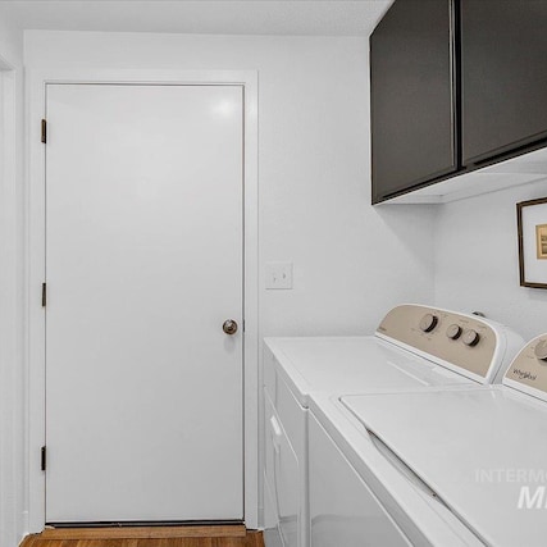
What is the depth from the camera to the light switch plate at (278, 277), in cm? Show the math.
Opposite edges: (264, 275), (292, 275)
Physical size parallel to the image plane: about 13.0 cm
Apparent size = 292 - 264 = 28 px
Focal length: about 450 px
Distance from the camera = focal length * physical size / apparent size = 450 * 13.0 / 28 = 208.9 cm
